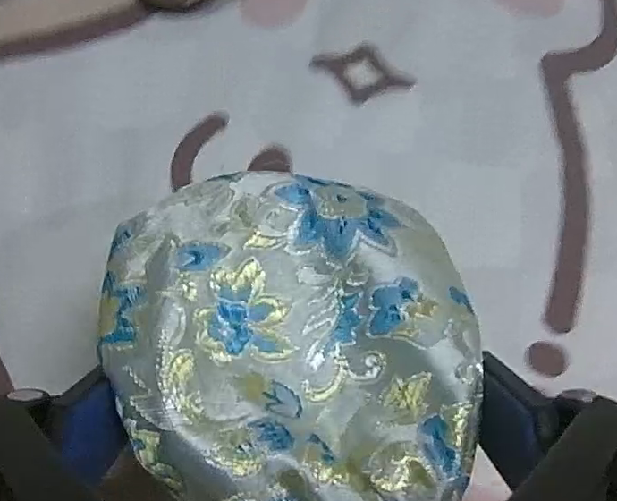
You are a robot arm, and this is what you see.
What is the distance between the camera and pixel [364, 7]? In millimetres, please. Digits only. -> 247
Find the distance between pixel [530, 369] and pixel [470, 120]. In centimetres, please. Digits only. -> 9
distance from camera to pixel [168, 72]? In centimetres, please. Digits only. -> 23
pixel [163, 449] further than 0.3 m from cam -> no
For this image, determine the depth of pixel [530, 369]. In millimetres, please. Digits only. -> 208
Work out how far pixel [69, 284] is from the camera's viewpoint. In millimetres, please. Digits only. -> 198
